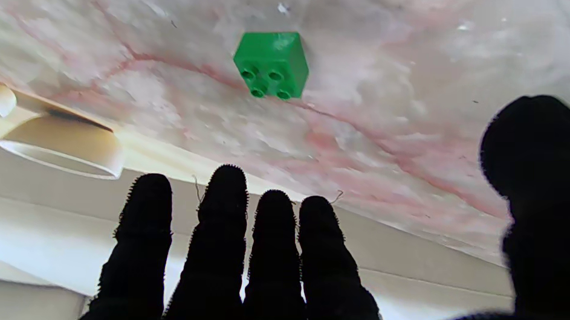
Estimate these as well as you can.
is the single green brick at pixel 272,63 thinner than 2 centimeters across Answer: no
